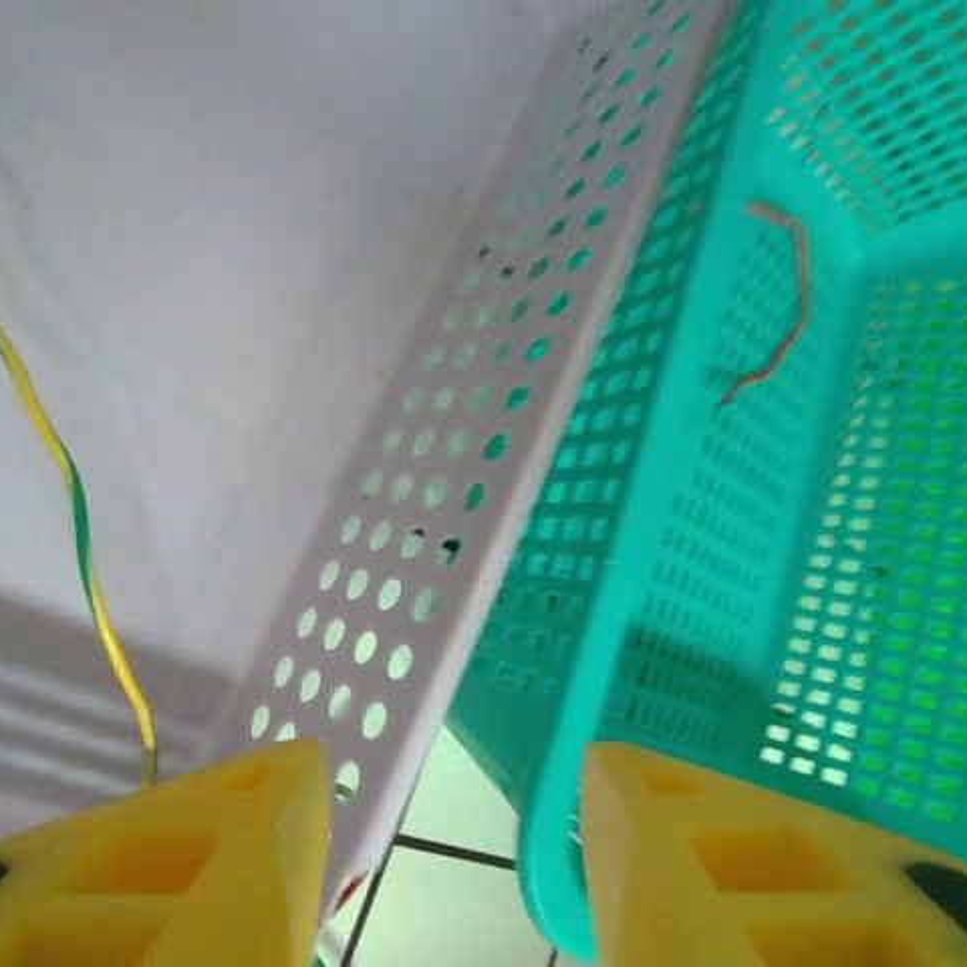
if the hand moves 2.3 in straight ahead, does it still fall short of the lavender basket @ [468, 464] Yes.
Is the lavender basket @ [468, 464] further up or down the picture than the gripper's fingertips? Up.
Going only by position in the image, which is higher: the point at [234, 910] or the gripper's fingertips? The gripper's fingertips.
